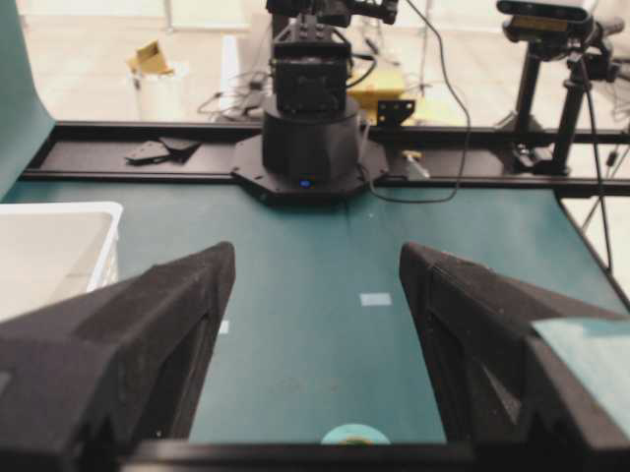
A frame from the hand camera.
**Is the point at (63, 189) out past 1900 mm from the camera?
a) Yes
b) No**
b

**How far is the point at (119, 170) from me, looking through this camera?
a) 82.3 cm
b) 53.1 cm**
a

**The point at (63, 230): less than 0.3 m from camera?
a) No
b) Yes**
a

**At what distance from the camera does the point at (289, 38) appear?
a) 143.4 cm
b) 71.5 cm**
b

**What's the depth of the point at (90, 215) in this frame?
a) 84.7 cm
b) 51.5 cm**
b

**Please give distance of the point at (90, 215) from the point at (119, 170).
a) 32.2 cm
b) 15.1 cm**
a

